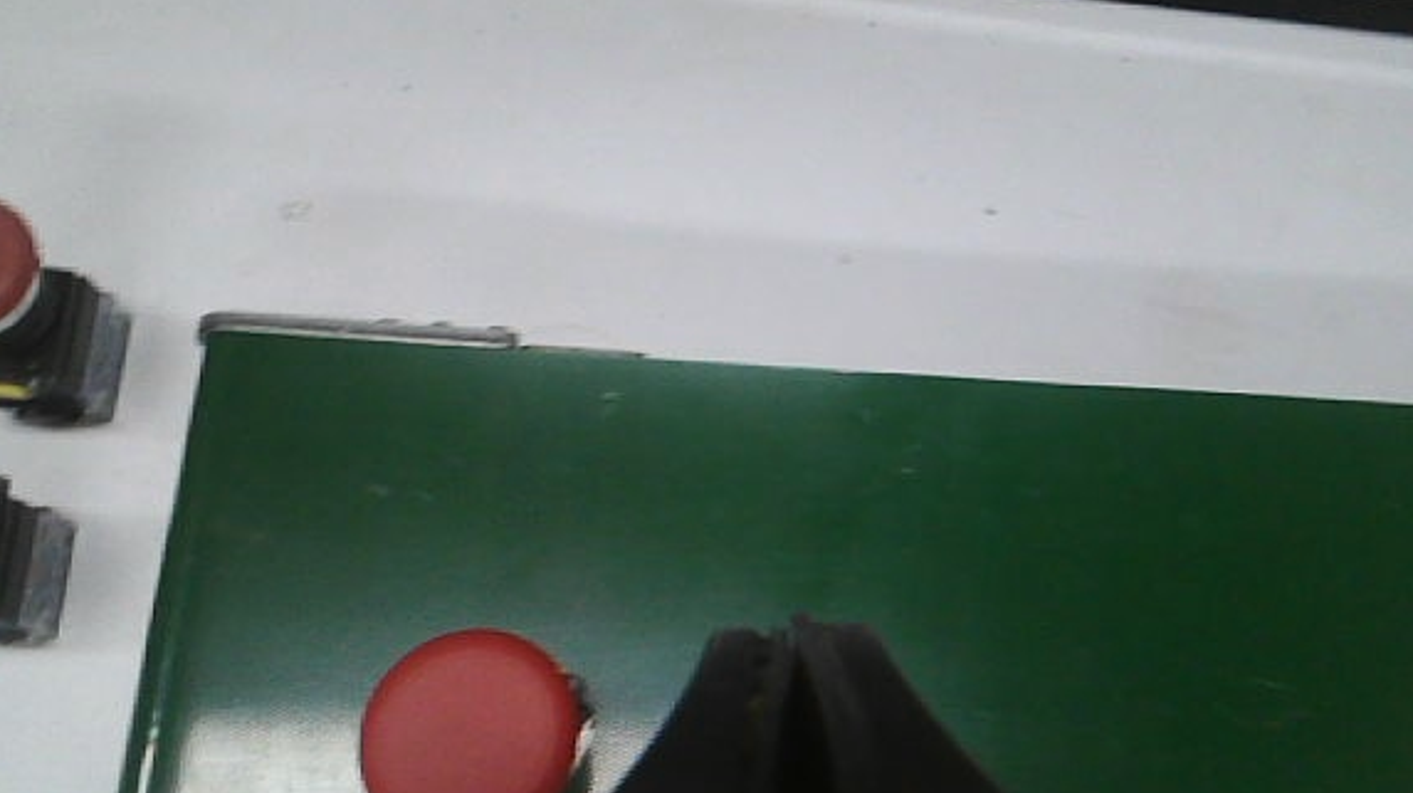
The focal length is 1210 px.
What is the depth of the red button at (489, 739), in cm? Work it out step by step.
Real span ≈ 3.8 cm
Edges: (361, 739), (576, 739)
Apparent span = 576 - 361 = 215 px
Depth = focal length * real span / apparent span = 1210 * 3.8 / 215 = 21.4 cm
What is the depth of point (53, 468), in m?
0.354
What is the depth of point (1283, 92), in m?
0.455
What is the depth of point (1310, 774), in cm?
30.6
